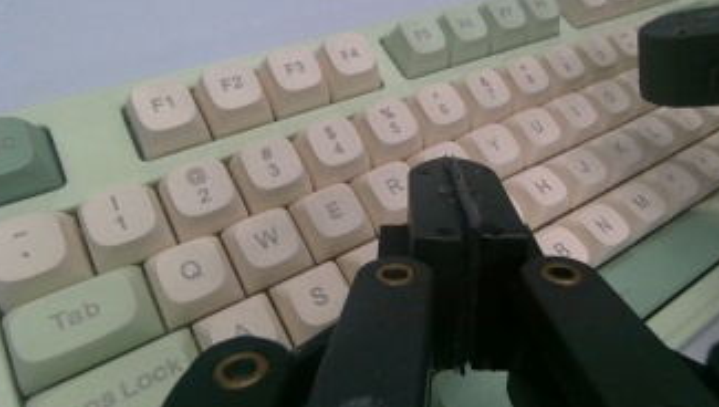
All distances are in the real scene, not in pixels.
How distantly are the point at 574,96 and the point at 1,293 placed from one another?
0.561 ft

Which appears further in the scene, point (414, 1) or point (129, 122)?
point (414, 1)

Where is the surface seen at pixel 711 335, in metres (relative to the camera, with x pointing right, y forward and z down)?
(0.119, 0.153, 0.045)

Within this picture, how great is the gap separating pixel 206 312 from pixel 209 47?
12.6cm

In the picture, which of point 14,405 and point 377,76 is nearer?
point 14,405

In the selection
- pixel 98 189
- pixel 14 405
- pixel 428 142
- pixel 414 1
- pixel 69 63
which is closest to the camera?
pixel 14 405

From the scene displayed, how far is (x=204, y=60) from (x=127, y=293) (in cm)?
11.5

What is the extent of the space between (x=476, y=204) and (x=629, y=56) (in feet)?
0.468

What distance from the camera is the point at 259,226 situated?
12.2 cm

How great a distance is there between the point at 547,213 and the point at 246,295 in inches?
3.45

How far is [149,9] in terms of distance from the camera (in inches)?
8.10

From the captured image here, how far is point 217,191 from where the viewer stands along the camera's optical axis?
12.3 cm

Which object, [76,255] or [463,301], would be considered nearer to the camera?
[463,301]

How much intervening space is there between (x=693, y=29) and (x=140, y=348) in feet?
0.516

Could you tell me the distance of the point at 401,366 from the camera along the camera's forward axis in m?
0.055

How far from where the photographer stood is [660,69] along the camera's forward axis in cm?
12.8

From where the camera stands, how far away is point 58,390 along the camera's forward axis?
100 mm

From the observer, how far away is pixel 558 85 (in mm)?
167

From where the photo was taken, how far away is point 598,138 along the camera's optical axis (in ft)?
0.521

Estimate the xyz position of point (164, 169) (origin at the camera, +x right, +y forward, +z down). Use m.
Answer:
(-0.051, 0.131, -0.009)

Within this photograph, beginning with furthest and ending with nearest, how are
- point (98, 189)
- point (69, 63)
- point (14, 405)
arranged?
1. point (69, 63)
2. point (98, 189)
3. point (14, 405)

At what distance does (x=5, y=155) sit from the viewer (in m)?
0.117

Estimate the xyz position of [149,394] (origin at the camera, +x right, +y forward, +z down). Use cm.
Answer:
(-4.2, 10.0, 3.8)
